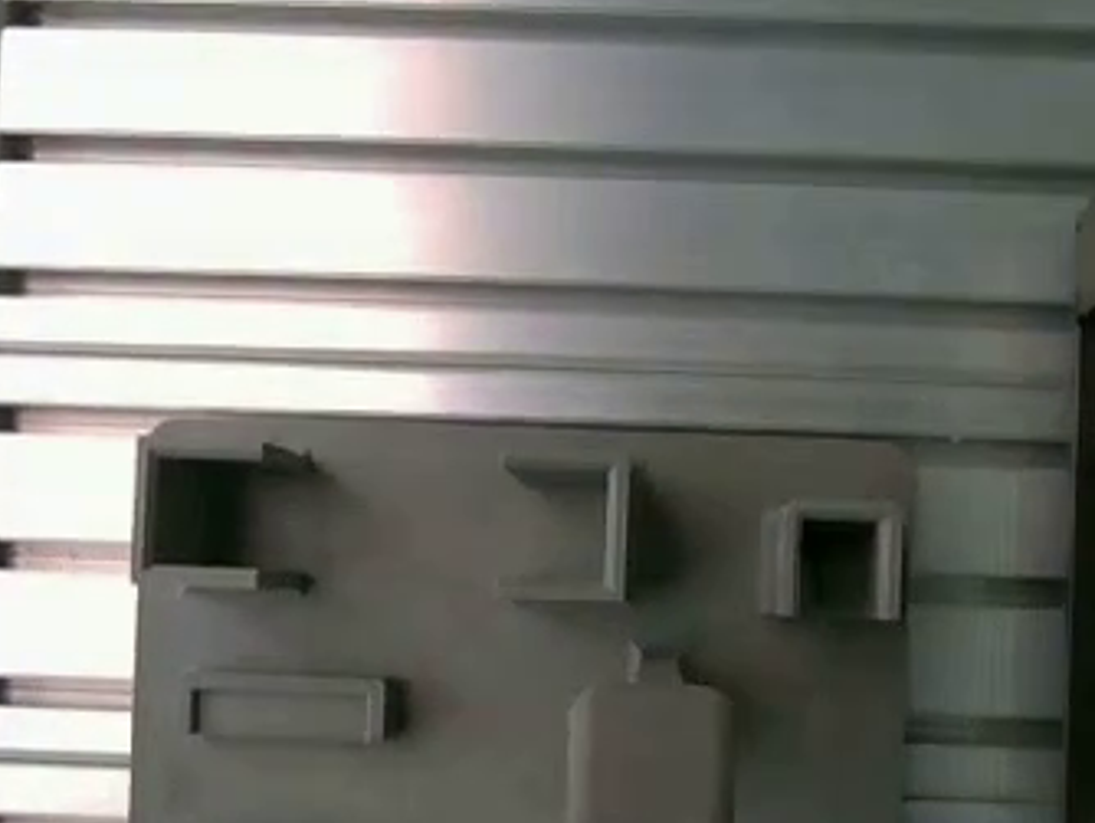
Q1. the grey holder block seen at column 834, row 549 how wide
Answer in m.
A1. 0.035 m

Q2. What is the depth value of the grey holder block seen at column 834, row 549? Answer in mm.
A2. 349 mm

